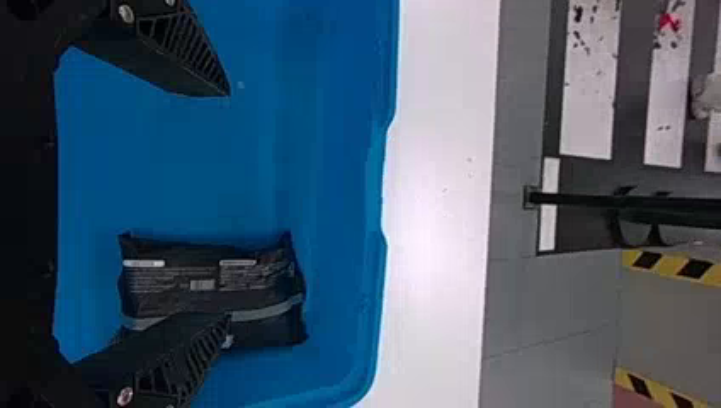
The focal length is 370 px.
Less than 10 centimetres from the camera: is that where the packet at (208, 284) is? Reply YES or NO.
NO

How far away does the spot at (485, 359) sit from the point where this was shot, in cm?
roughly 148.7 centimetres

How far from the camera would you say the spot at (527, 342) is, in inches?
roughly 63.1 inches

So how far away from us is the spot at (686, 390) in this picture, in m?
roughly 1.689 metres

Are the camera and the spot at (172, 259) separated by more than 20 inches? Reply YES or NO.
NO

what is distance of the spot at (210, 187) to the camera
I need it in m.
roughly 0.269 metres

